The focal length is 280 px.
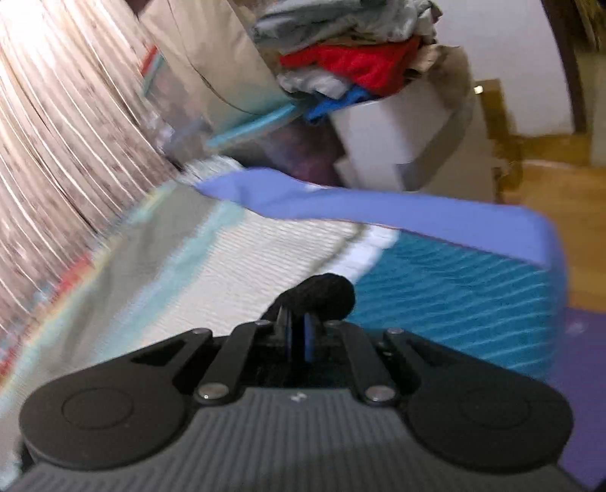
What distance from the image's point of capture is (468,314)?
0.192 m

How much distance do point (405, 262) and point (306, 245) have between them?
0.148 meters

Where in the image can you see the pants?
(322, 295)

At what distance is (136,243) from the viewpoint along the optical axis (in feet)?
2.031

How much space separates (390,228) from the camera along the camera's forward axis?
0.320 meters

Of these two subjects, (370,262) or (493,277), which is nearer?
(493,277)

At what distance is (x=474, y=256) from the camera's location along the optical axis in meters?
0.230

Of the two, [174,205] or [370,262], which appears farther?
[174,205]

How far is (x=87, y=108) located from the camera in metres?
0.930

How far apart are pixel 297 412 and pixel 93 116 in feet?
4.764

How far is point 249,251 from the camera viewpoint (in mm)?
457

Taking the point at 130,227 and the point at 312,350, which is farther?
the point at 130,227

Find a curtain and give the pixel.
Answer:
(57, 133)

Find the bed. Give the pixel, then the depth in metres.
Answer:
(455,280), 0.223 metres

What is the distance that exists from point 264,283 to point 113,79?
4.300 ft

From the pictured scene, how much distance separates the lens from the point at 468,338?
178 mm

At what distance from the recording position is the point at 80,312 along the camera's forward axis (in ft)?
1.809

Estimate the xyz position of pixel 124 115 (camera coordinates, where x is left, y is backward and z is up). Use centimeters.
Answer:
(81.2, -105.6, 59.6)

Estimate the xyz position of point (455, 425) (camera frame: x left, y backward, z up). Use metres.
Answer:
(-0.032, -0.039, -0.036)

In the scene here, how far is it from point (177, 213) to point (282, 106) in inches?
13.83
